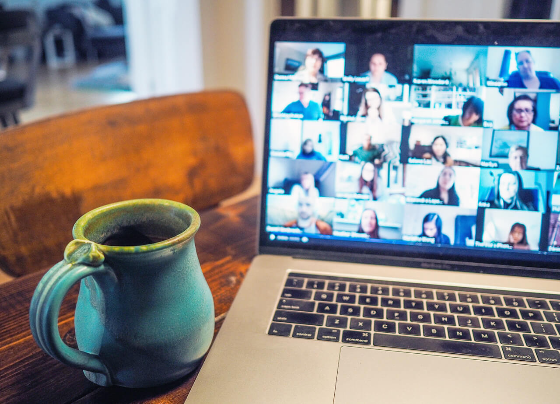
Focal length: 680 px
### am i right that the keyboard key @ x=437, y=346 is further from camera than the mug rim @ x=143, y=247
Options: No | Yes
Yes

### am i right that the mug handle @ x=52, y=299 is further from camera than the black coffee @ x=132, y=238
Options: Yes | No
No

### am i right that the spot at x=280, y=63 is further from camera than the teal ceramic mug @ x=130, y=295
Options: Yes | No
Yes

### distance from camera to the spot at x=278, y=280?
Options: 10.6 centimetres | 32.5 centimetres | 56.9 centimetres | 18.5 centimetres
56.9 centimetres

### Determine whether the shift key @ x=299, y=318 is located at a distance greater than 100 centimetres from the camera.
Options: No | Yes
No

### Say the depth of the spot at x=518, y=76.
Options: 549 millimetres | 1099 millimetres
549 millimetres

